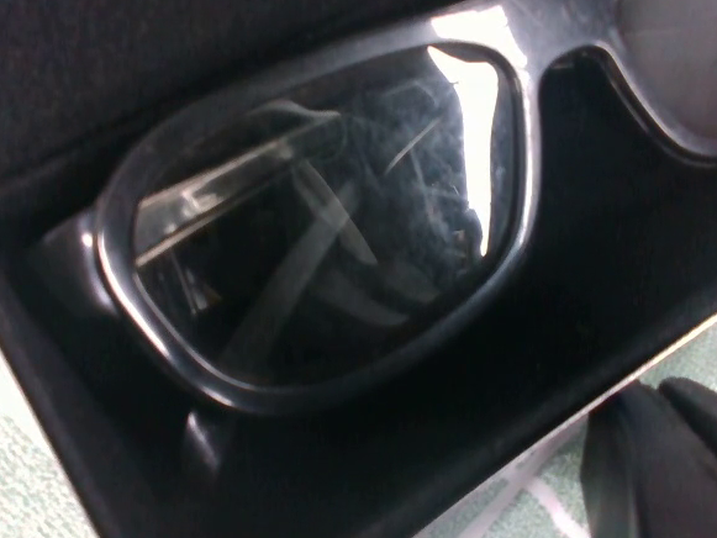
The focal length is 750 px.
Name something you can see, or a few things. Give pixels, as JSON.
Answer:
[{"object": "glasses", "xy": [330, 225]}]

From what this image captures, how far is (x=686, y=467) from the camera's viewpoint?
87mm

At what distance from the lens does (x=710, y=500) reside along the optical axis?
80 millimetres

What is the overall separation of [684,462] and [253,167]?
0.07 meters

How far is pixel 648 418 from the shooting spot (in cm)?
9.9

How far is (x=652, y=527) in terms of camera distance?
75 millimetres

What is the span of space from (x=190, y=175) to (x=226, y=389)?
2.9 centimetres

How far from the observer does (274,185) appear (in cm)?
10.3

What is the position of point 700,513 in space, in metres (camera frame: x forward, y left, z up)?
(0.077, -0.035, -0.025)

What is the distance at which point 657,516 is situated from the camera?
77 millimetres

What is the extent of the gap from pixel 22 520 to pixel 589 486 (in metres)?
0.08

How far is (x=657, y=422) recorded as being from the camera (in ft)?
0.32

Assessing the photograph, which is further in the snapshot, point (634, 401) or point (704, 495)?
point (634, 401)

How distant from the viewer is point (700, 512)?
0.08m

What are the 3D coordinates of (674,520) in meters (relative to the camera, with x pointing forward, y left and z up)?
(0.076, -0.032, -0.026)

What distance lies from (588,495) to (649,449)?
2.5 centimetres
